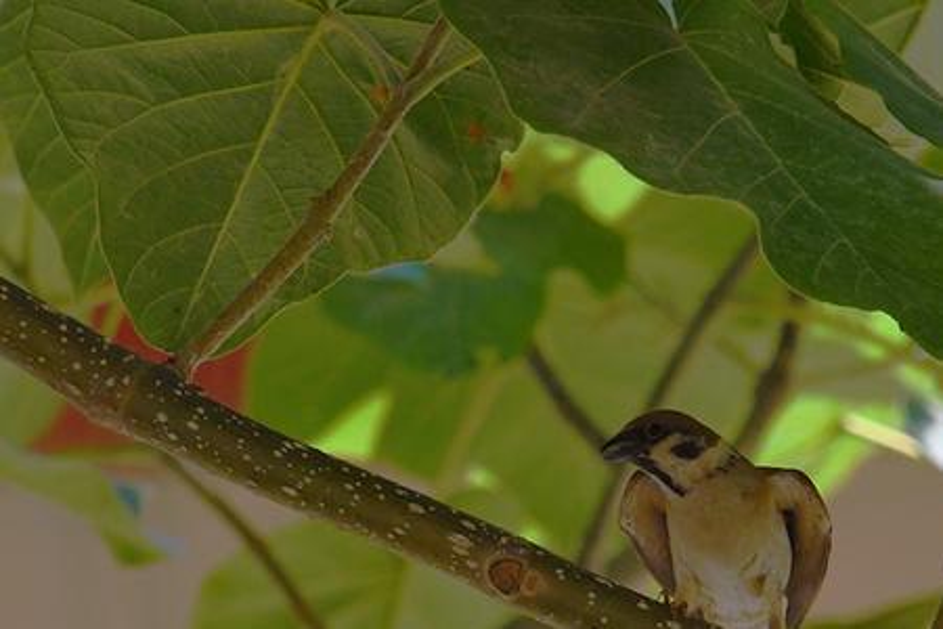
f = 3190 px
[request] Length of the thin twig at (321, 204)?
a) 4.6 cm b) 2.1 cm c) 10.0 cm d) 0.9 cm
[reply] c
[request] open gripper how much for the thin twig at (321, 204)?
[reply] 0.6 cm
